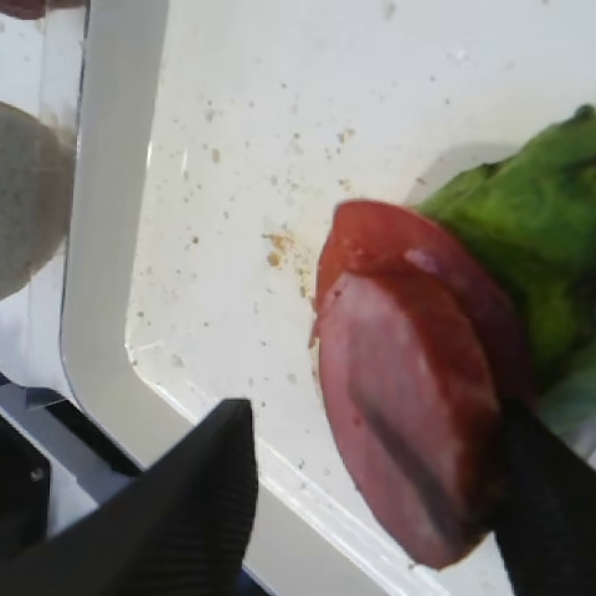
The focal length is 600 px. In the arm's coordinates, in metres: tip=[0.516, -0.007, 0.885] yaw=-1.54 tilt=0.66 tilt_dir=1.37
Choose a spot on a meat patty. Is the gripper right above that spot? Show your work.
Meat patty: at (412, 406)
Where the gripper would land: (375, 445)
Error right in the image ≈ 0.009 m
Error up in the image ≈ 0.012 m
Image right, in the arm's axes = (cos(yaw), sin(yaw)) = (cos(-1.54), sin(-1.54)) = (0.031, -1.000)
Image up, in the arm's axes = (-sin(yaw), cos(yaw)) = (1.000, 0.031)
Move = error right × image right + error up × image up = 0.009 × (0.031, -1.000) + 0.012 × (1.000, 0.031) = (0.012, -0.009) m
New position = tip + move = (0.516, -0.007) + (0.012, -0.009) = (0.528, -0.016) m
Distance to move = √(0.012² + (-0.009)²) = 0.015 m
Lined up (within 0.02 m)? 0.015 < 0.02, so yes
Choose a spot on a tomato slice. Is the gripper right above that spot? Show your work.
Tomato slice: at (376, 236)
Where the gripper would land: (375, 445)
Error right in the image ≈ -0.015 m
Error up in the image ≈ 0.036 m
Image right, in the arm's axes = (cos(yaw), sin(yaw)) = (cos(-1.54), sin(-1.54)) = (0.031, -1.000)
Image up, in the arm's axes = (-sin(yaw), cos(yaw)) = (1.000, 0.031)
Move = error right × image right + error up × image up = -0.015 × (0.031, -1.000) + 0.036 × (1.000, 0.031) = (0.036, 0.016) m
New position = tip + move = (0.516, -0.007) + (0.036, 0.016) = (0.552, 0.009) m
Distance to move = √(0.036² + 0.016²) = 0.039 m
Lined up (within 0.02 m)? 0.039 ≥ 0.02, so no
